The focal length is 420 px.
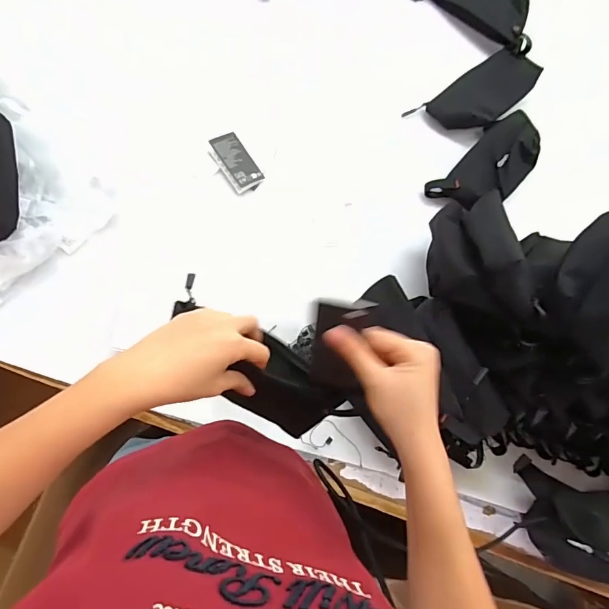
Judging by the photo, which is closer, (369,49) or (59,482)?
(59,482)

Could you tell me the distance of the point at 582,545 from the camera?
550mm

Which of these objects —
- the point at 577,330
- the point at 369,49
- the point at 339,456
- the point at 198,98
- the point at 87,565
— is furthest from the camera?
the point at 369,49

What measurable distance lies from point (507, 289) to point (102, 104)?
61.6cm

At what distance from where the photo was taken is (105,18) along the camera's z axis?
0.69m

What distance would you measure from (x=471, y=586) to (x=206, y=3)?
34.61 inches

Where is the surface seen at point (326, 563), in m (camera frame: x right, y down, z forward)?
(0.015, 0.183, 0.281)

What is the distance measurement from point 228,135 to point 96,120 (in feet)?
0.64

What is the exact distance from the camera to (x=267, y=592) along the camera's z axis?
220 mm

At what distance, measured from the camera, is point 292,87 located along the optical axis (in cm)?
72.0

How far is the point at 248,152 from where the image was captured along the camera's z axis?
2.200ft

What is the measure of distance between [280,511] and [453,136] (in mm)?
650

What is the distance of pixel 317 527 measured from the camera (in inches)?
13.06

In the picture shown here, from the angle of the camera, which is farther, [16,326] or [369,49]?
[369,49]

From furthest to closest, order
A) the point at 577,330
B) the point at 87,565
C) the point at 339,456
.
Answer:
the point at 339,456
the point at 577,330
the point at 87,565

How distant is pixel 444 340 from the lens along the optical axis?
20.29 inches

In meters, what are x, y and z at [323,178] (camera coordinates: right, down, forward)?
(0.026, -0.197, 0.685)

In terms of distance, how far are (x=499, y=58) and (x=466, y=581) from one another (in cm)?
79.1

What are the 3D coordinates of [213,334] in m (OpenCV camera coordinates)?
(-0.077, 0.027, 0.340)

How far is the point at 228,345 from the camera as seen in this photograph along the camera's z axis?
1.099ft

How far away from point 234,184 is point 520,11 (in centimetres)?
55.8

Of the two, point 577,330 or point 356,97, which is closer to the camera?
point 577,330

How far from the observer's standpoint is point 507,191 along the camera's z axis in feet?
2.32
